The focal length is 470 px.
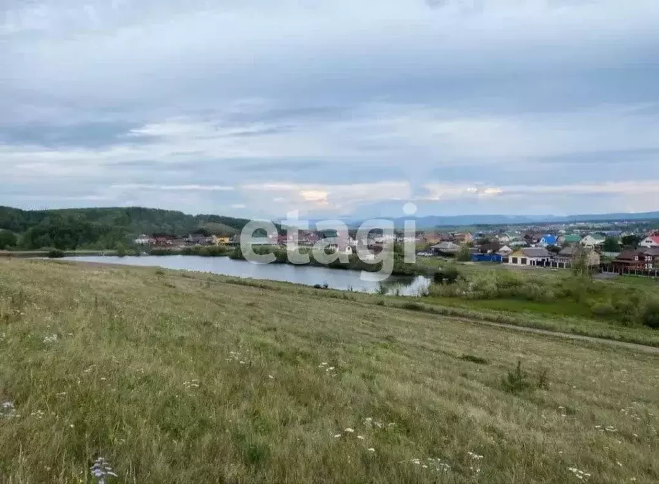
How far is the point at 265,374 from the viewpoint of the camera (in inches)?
263

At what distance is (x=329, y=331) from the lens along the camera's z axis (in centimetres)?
1453

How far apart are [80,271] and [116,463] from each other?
2613cm

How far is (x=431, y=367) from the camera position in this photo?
10523 millimetres

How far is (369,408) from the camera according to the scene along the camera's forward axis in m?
5.79

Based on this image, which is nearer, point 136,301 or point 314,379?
point 314,379

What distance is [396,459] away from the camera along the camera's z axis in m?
3.99

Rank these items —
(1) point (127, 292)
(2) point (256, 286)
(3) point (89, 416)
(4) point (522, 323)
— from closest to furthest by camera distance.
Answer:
1. (3) point (89, 416)
2. (1) point (127, 292)
3. (4) point (522, 323)
4. (2) point (256, 286)

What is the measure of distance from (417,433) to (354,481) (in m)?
1.67

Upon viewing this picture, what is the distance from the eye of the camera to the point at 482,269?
6962 centimetres

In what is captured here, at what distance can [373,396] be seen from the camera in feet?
20.9

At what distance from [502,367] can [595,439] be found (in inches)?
271

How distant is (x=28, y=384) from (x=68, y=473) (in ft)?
6.06

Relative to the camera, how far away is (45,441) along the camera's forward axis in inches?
131

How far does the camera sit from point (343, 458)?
3.83 m

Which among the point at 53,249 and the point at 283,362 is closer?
the point at 283,362

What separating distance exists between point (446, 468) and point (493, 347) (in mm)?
14556

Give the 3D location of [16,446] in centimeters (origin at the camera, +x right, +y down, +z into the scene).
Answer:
(-212, 139, 318)

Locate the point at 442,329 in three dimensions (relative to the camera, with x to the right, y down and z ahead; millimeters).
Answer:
(5438, 4195, 22641)

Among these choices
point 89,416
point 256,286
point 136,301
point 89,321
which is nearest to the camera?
point 89,416

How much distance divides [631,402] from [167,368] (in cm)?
907

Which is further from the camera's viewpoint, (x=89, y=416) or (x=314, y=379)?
(x=314, y=379)

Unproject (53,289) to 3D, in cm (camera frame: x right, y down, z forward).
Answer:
(-773, 134, 1316)
